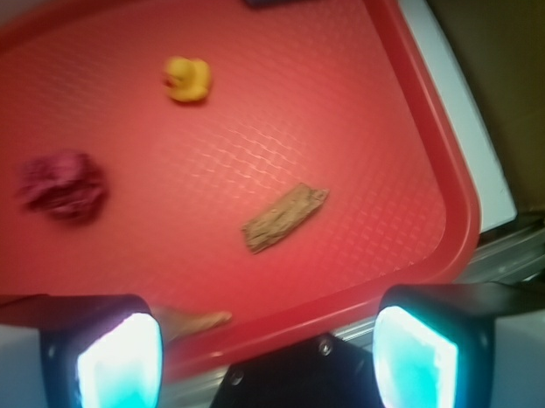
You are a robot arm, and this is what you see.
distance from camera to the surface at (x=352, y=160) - 22.6 cm.
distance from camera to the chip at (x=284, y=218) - 21.2 cm.
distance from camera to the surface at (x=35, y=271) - 19.8 cm.
